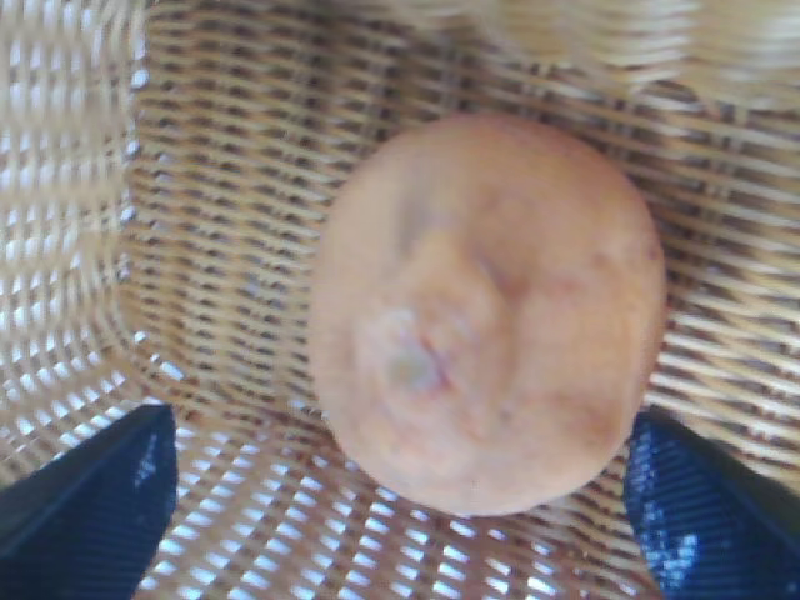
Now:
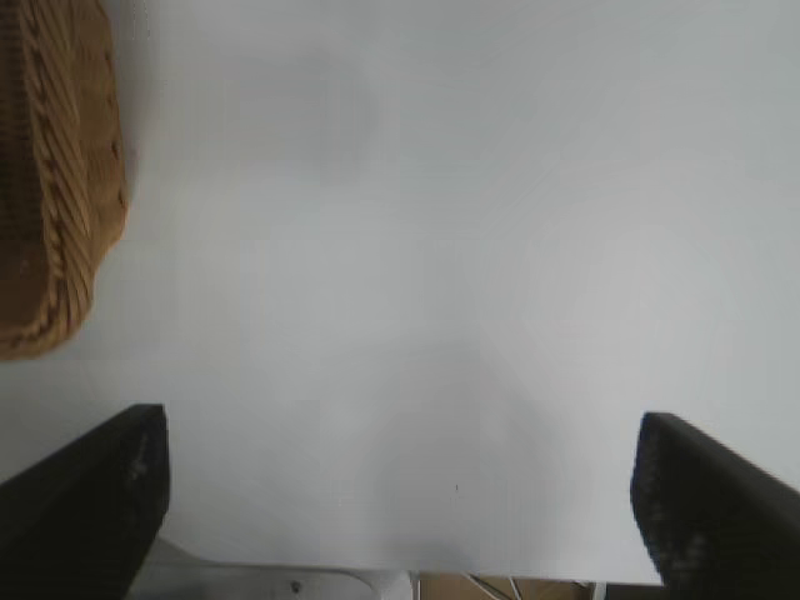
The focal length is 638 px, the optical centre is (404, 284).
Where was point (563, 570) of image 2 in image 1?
out of view
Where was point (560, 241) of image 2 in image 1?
out of view
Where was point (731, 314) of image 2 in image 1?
out of view
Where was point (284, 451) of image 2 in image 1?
out of view
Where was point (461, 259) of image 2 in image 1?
out of view
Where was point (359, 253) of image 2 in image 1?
out of view
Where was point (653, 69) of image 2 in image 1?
out of view
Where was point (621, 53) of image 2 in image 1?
out of view
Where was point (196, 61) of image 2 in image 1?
out of view
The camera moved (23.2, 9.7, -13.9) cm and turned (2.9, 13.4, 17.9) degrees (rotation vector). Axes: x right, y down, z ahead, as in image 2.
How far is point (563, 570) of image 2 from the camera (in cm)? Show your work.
In image 1: out of view, so can't triangulate
Depth ~ 34.5 cm
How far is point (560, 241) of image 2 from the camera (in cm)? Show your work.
In image 1: out of view, so can't triangulate
Depth ~ 31.5 cm
